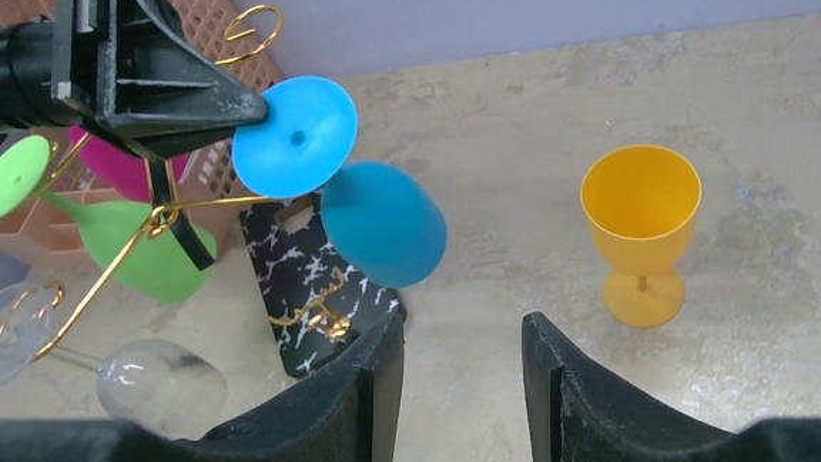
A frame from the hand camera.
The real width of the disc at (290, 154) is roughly 0.074 meters.
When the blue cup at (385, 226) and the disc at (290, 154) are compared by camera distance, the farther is the blue cup.
